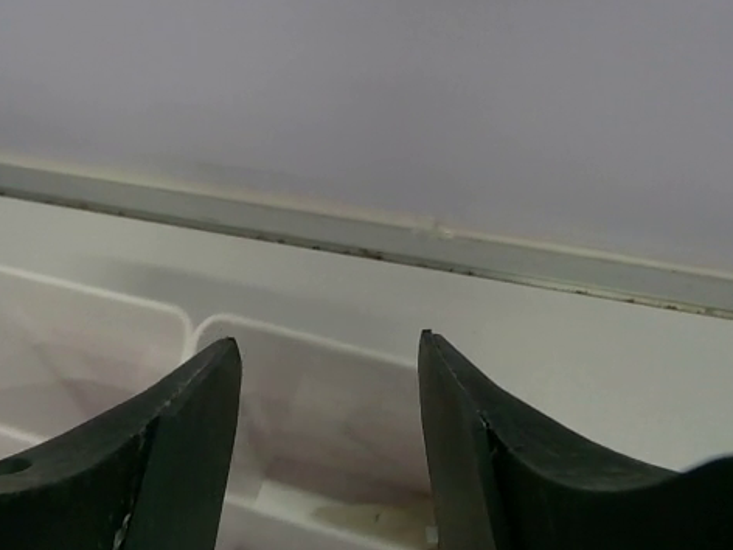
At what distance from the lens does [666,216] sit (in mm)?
339

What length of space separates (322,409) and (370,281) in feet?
0.467

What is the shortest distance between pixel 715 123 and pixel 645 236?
86mm

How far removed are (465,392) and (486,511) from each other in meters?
0.029

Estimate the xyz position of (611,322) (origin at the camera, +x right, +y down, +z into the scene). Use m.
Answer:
(0.133, 0.026, 0.337)

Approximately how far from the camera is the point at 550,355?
12.93 inches

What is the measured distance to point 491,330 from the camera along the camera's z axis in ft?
1.114

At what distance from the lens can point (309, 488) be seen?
0.292 m

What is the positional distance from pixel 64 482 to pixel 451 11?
0.262 m

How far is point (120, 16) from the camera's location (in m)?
0.324

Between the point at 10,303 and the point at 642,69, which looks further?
the point at 642,69

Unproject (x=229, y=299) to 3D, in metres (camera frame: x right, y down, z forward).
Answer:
(-0.081, 0.014, 0.361)

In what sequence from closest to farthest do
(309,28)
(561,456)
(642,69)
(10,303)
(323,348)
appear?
1. (561,456)
2. (323,348)
3. (10,303)
4. (642,69)
5. (309,28)

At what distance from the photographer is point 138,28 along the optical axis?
0.328 metres

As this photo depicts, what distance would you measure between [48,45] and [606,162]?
12.78 inches

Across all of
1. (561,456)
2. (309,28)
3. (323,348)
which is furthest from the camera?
(309,28)

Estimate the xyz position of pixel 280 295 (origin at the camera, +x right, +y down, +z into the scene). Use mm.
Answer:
(-51, 12, 360)

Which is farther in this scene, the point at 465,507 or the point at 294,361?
the point at 294,361

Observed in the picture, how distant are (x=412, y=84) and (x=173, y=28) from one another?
0.431ft

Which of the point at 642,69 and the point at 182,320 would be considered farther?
the point at 642,69

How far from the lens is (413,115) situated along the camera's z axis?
0.329m

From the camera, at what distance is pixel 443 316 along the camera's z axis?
13.65 inches

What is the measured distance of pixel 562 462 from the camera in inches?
2.95
